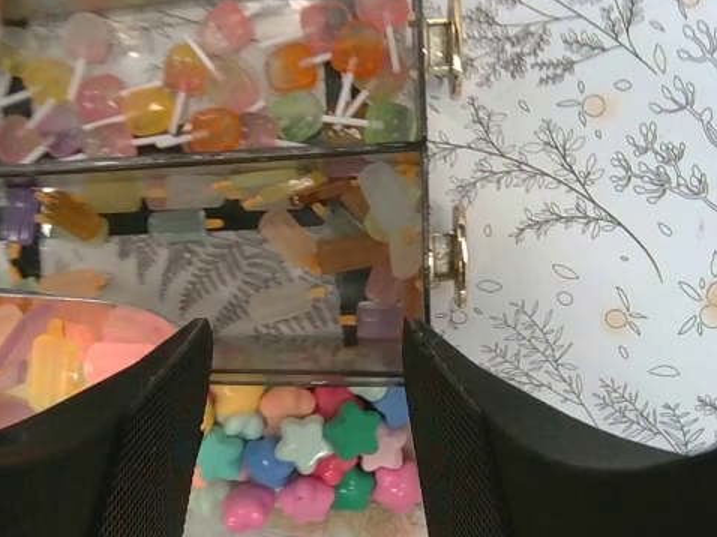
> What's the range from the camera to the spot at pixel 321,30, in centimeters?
~25.1 cm.
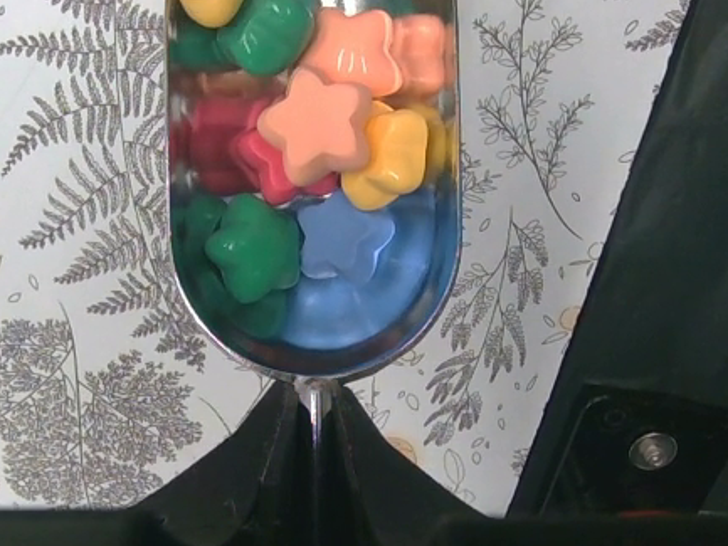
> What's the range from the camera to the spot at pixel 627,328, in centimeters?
~27.1 cm.
